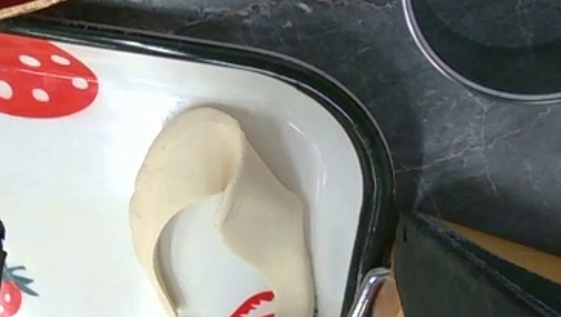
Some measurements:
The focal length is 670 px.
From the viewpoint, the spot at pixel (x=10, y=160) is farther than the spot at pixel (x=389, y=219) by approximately 1.2 inches.
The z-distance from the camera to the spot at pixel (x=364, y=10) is 7.6 inches.
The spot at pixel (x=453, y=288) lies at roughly 4.6 inches from the camera.
